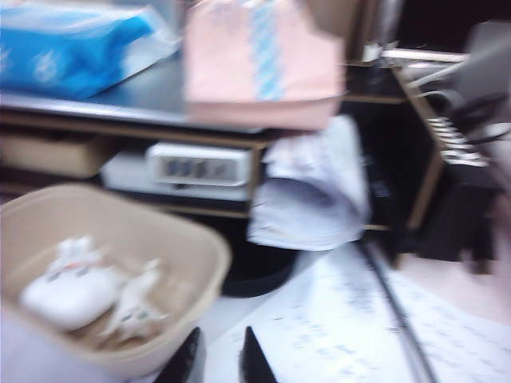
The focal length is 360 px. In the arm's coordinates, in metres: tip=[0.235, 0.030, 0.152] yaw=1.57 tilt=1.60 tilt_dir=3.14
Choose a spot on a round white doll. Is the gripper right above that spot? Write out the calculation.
Round white doll: pixel (68, 294)
Where the gripper would land: below the picture
Offset right in the picture ≈ -0.112 m
Offset up in the picture ≈ 0.103 m
Picture right, in the arm's axes = (cos(yaw), sin(yaw)) = (cos(1.57), sin(1.57)) = (0.001, 1.000)
Picture up, in the arm's axes = (-sin(yaw), cos(yaw)) = (-1.000, 0.001)
Move = offset right × picture right + offset up × picture up = -0.112 × (0.001, 1.000) + 0.103 × (-1.000, 0.001) = (-0.103, -0.112) m
Goal = tip + move = (0.235, 0.030) + (-0.103, -0.112) = (0.132, -0.082) m
Distance to move = √((-0.103)² + (-0.112)²) = 0.152 m
Lined up (within 0.02 m)? 0.152 ≥ 0.02, so no
